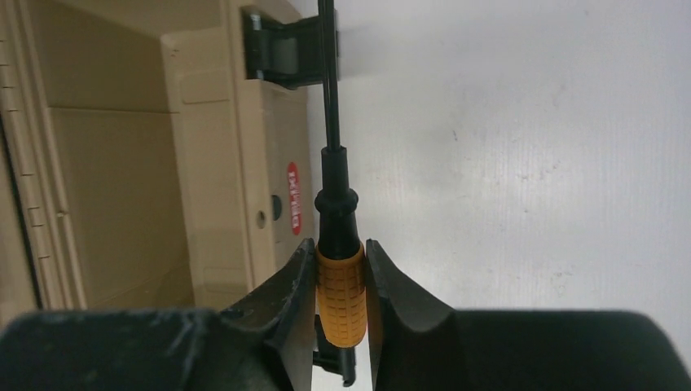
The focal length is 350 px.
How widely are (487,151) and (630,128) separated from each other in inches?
5.15

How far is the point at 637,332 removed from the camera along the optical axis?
0.103 ft

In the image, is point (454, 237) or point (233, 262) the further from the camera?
point (233, 262)

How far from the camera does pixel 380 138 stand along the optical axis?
15.77 inches

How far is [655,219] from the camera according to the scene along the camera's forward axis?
0.342 metres

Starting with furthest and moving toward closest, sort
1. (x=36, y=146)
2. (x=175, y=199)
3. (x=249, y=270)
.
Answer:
(x=175, y=199) → (x=36, y=146) → (x=249, y=270)

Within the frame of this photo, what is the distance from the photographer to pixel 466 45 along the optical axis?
0.360 m

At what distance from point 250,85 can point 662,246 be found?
1.364 feet

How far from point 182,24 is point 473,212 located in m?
0.399

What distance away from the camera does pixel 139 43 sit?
0.412 m

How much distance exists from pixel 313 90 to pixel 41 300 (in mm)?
354

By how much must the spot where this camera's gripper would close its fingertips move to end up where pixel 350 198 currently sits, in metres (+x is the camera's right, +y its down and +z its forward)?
(0.003, -0.017, -0.020)

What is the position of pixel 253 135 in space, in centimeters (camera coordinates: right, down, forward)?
(-6.9, -4.5, 25.5)

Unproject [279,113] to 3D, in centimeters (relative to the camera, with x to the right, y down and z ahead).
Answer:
(-6.0, -7.5, 31.3)

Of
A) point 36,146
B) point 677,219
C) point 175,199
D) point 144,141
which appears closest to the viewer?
point 36,146

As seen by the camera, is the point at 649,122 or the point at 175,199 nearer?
the point at 649,122

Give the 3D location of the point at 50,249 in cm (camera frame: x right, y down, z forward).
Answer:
(-28.6, 5.1, 33.1)

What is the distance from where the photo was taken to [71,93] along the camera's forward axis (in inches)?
13.27

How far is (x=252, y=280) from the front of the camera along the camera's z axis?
0.272 metres

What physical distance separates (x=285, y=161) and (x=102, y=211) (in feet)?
0.704

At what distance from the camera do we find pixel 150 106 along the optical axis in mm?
427

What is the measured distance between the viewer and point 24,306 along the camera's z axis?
330 mm

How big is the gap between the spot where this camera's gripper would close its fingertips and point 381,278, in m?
0.058

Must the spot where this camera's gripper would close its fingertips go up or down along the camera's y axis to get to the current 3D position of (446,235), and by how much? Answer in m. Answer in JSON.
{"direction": "down", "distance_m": 0.027}

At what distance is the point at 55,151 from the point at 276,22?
0.245m

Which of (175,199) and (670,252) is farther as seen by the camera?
(175,199)

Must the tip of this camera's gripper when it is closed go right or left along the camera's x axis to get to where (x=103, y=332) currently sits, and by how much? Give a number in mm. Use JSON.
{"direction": "left", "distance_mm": 21}
